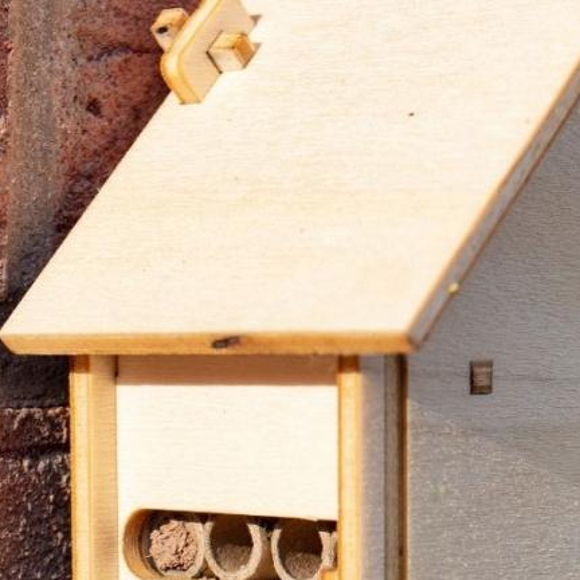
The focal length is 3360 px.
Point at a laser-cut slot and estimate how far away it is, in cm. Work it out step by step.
Pixel: (231, 549)
Endpoints: (124, 544), (336, 555)
Span in pixels = √((336 − 124)² + (555 − 544)²) = 212 px
Physical span ≈ 3.7 cm
Distance = focal length × physical span ÷ span in pixels = 3360 × 3.7 ÷ 212 = 58.6 cm
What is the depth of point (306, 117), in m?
0.577
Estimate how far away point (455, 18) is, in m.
0.577
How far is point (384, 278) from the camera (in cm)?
53.8
